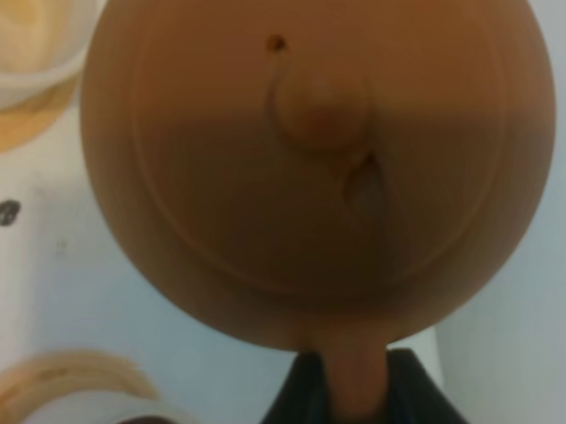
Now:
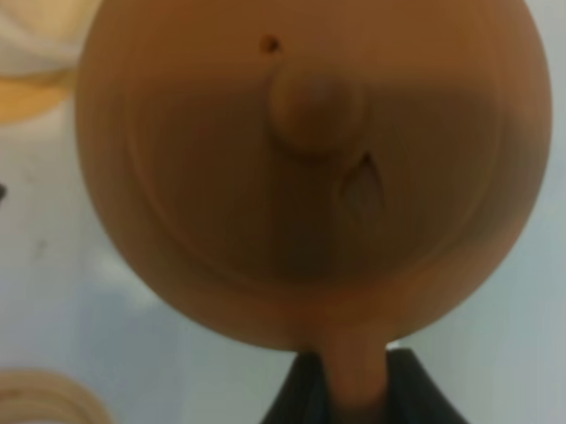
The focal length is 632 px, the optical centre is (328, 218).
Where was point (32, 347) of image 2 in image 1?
[68, 332]
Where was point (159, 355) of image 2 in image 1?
[186, 327]
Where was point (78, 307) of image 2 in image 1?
[103, 294]
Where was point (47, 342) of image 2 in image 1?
[80, 327]
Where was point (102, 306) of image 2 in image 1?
[124, 290]
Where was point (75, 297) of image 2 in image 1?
[98, 286]
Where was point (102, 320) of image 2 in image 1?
[127, 303]
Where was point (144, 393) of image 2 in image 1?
[178, 360]
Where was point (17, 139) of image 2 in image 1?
[21, 161]
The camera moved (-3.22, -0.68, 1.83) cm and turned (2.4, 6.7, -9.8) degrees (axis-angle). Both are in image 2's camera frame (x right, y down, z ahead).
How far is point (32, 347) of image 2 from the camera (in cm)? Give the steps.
In image 1: (68, 332)
Lens distortion: small
With the camera's turn undone = (68, 332) rotated by (-2.4, -6.7, 9.8) degrees = (-45, 311)
Parallax in x = -45 - 32 = -77 px
Pixels from centre = -45 - 328 = -373 px
Depth = (focal length · move right - pixels from centre · move ahead) / parallax = (632 · (-3.22) - (-373) · 1.83) / (-77) = (-2035.04 - (-682.59)) / (-77) = -1352.45 / (-77) = 17.6 cm
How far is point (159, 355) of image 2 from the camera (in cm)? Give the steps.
In image 1: (186, 327)
Lens distortion: small
With the camera's turn undone = (186, 327) rotated by (-2.4, -6.7, 9.8) degrees = (85, 325)
Parallax in x = 85 - 159 = -74 px
Pixels from centre = 85 - 328 = -243 px
Depth = (focal length · move right - pixels from centre · move ahead) / parallax = (632 · (-3.22) - (-243) · 1.83) / (-74) = (-2035.04 - (-444.69)) / (-74) = -1590.35 / (-74) = 21.5 cm
